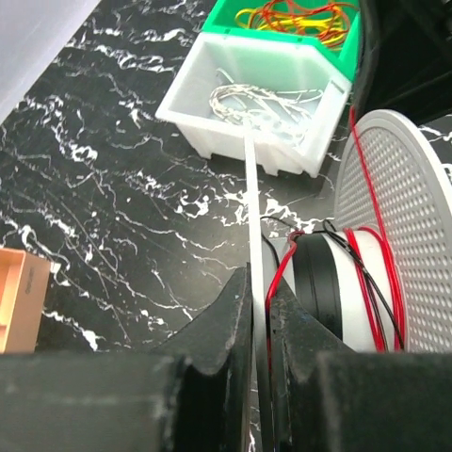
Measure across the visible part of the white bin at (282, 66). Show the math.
Real size ≈ 18.6 cm
Opposite edges: (174, 80), (337, 122)
Size in pixels = sqrt((337 - 174)^2 + (122 - 80)^2) = 168 px
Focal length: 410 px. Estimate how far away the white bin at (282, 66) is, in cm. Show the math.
Distance from the camera = focal length * real size / size in pixels = 410 * 18.6 / 168 = 45.4 cm
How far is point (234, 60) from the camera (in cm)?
47.8
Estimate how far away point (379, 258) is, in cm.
18.3
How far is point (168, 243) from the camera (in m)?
0.469
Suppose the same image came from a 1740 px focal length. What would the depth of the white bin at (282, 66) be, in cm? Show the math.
Distance from the camera = focal length * real size / size in pixels = 1740 * 18.6 / 168 = 192.6 cm
